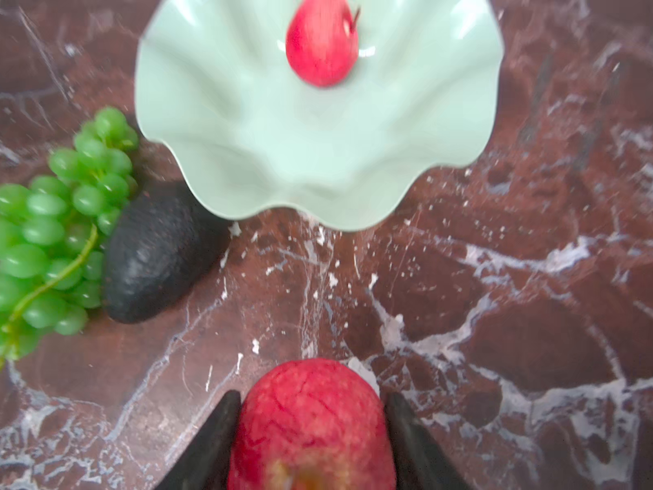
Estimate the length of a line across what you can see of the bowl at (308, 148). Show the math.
Actual size ~ 21.2 cm
Edge pixels: (136, 115), (495, 115)
Size in pixels = 495 - 136 = 359 px
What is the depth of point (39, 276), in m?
0.16
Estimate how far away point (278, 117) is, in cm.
22.9
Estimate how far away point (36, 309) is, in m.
0.16
